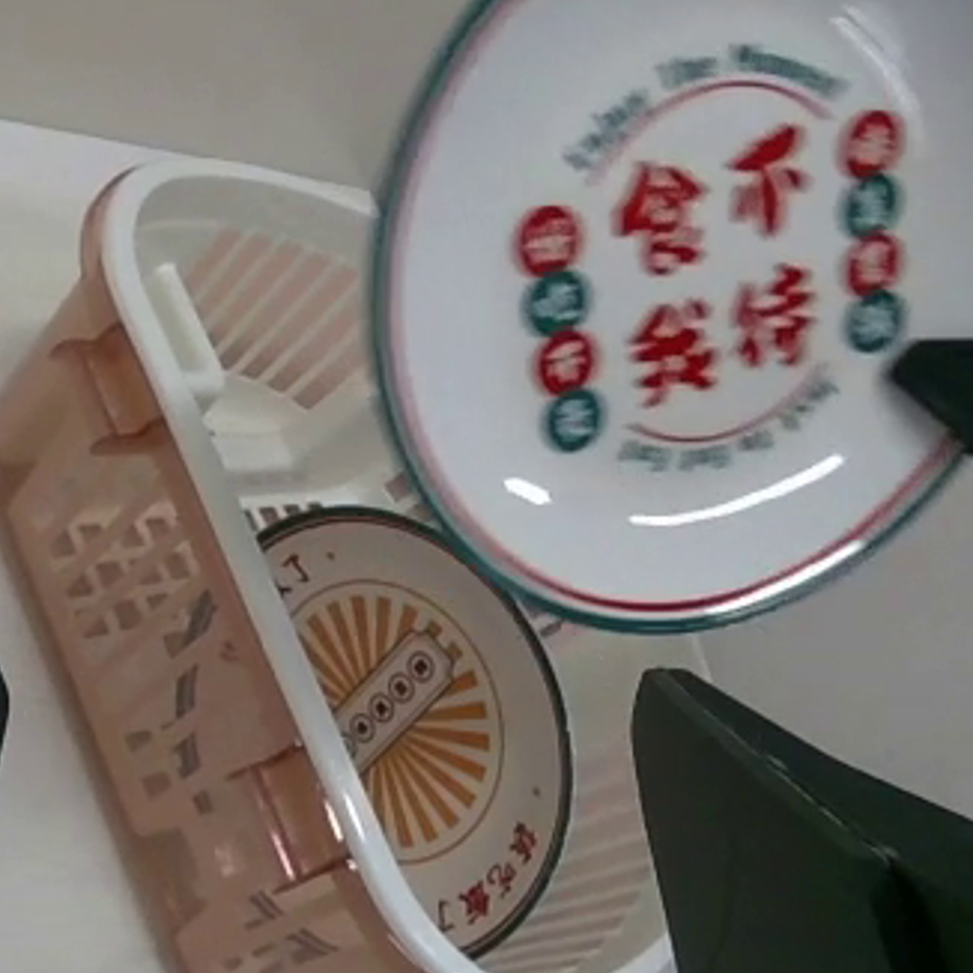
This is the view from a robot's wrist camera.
Would the gripper still be short of the dish rack at (189, 407) after advancing 9.8 centimeters in the direction it points?
(A) No
(B) Yes
=> (B)
How far does the arm still need to advance before the fingertips are even with the red-character plate at (738, 138)?
(A) 19 centimeters
(B) 37 centimeters
=> (A)
Is the red-character plate at (738, 138) further left than the gripper is?
(A) Yes
(B) No
=> (B)
quick check: the dish rack at (189, 407) left or right of the tool tip
(A) right
(B) left
=> (B)
